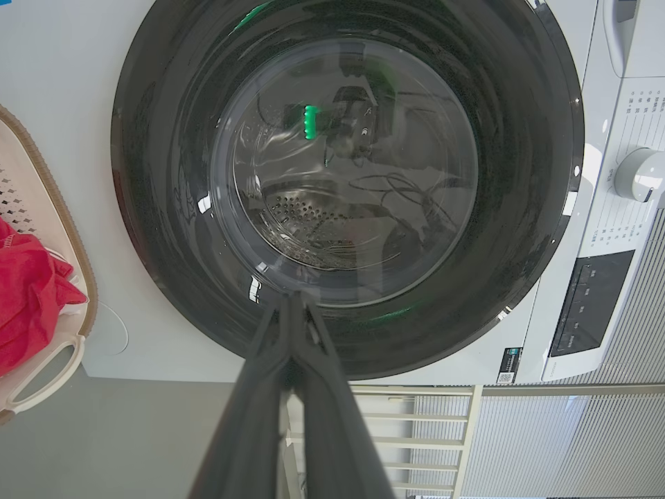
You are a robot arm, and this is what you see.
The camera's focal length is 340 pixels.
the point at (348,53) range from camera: 12.5 inches
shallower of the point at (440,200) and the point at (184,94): the point at (184,94)
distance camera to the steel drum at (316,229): 15.6 inches
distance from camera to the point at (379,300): 16.1 inches
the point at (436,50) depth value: 11.8 inches
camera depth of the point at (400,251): 15.5 inches
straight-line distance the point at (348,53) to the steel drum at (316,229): 7.3 inches
